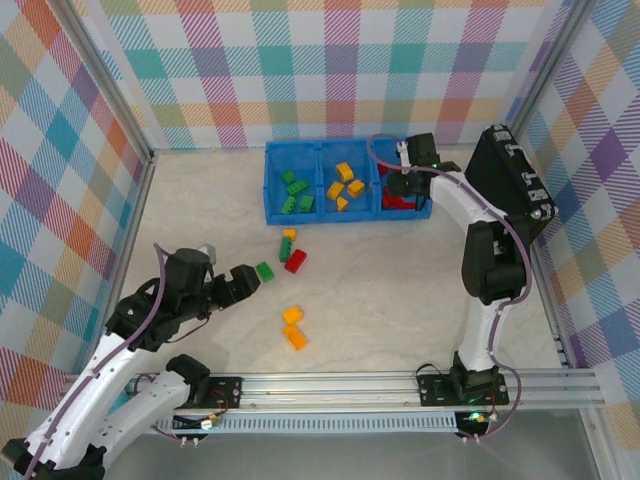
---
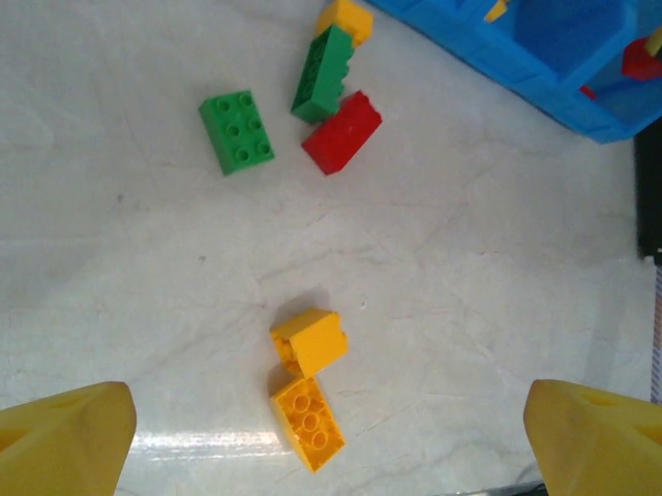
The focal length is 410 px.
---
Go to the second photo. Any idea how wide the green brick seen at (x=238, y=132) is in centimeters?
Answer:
3.6 centimeters
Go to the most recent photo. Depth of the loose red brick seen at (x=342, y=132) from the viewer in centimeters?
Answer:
30.2 centimeters
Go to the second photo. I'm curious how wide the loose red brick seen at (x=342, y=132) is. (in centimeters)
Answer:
3.2 centimeters
